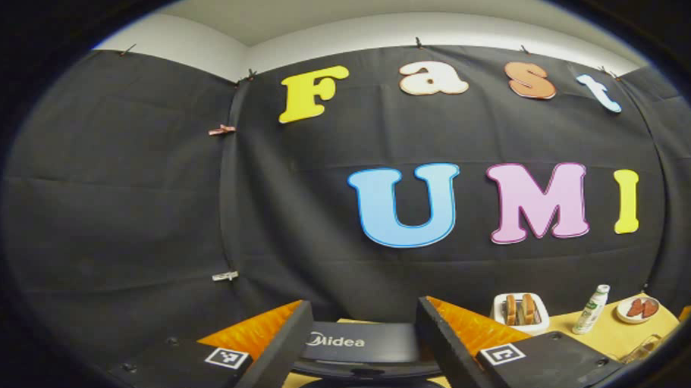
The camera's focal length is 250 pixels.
How much distance separates the camera from the spot at pixel x=280, y=160?
Options: 126 cm | 182 cm | 87 cm
87 cm
I'd like the distance from the camera to the spot at pixel x=239, y=208.
Options: 64 cm | 90 cm | 45 cm | 127 cm
90 cm
Estimate how far from the lens the spot at pixel x=190, y=299 is.
Options: 68 cm | 142 cm | 33 cm | 16 cm
68 cm
Would the spot at pixel x=177, y=116 be more than 140 cm from the camera in this shot?
Options: Yes | No
No
